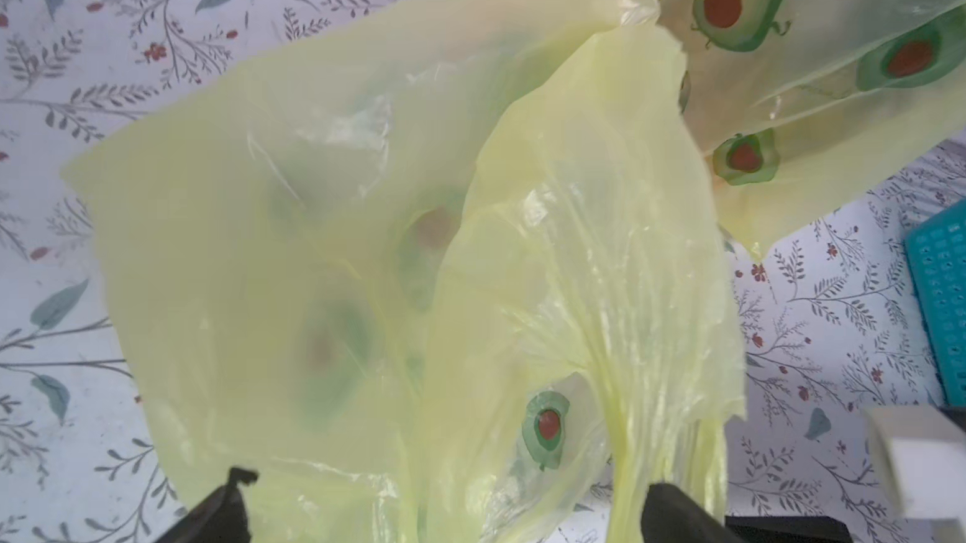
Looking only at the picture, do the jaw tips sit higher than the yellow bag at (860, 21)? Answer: No.
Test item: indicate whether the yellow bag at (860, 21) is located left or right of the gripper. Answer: Should be right.
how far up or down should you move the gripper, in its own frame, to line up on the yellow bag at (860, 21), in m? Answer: Move 0.099 m up.
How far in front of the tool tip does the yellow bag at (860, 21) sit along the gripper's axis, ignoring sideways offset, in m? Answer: The yellow bag at (860, 21): 0.189 m.
